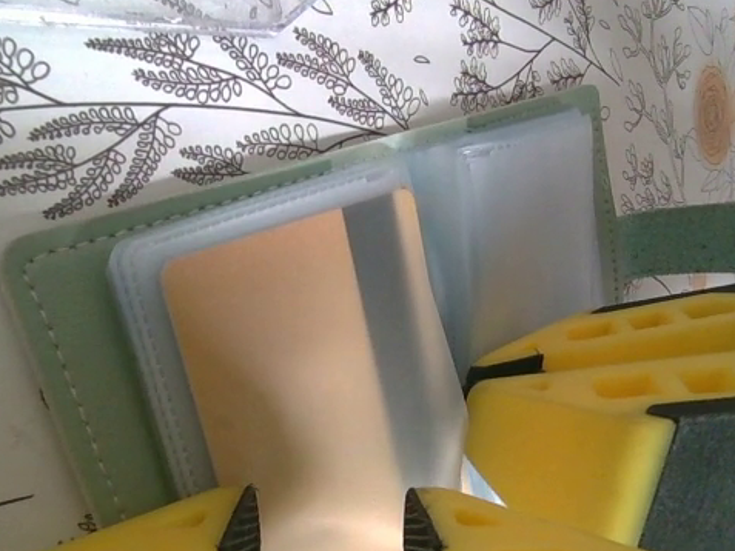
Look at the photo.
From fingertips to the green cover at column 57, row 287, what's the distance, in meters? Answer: 0.054 meters.
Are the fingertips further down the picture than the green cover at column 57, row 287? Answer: Yes.
